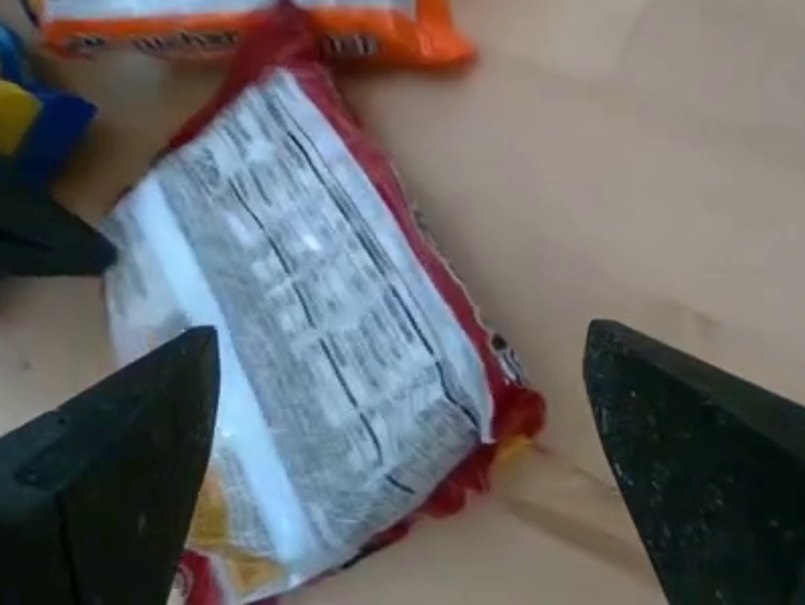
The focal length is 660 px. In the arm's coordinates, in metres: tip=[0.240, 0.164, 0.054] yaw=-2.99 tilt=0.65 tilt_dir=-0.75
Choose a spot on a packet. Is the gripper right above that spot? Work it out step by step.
Packet: pixel (377, 401)
Going straight down, the gripper lands at: (476, 348)
Gap right in the image ≈ -0.023 m
Gap up in the image ≈ -0.013 m
Image right, in the arm's axes = (cos(yaw), sin(yaw)) = (cos(-2.99), sin(-2.99)) = (-0.989, -0.151)
Image up, in the arm's axes = (-sin(yaw), cos(yaw)) = (0.151, -0.989)
Move = gap right × image right + gap up × image up = -0.023 × (-0.989, -0.151) + (-0.013) × (0.151, -0.989) = (0.021, 0.016) m
Target = tip + move = (0.240, 0.164) + (0.021, 0.016) = (0.261, 0.180) m
Distance to move = √(0.021² + 0.016²) = 0.026 m
Lined up (within 0.02 m)? 0.026 ≥ 0.02, so no
